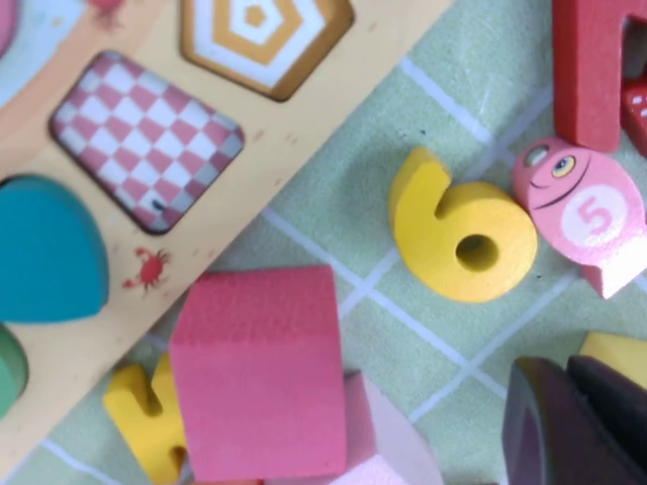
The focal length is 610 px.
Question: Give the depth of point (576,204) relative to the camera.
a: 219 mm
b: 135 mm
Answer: b

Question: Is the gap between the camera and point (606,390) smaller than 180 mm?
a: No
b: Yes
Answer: b

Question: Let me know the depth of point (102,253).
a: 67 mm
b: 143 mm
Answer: b

